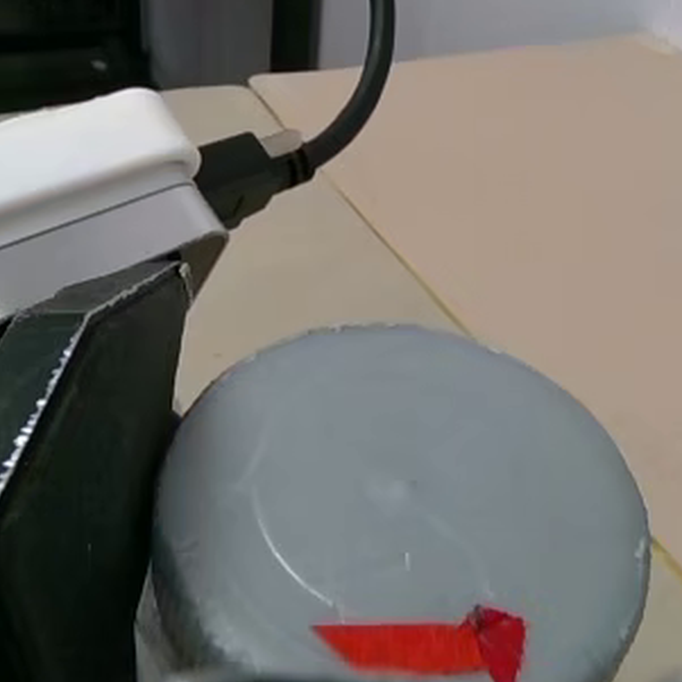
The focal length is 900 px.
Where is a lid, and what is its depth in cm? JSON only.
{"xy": [404, 476], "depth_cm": 8.1}
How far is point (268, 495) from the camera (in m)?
0.079
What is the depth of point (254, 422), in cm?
8.5
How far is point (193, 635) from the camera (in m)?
0.071
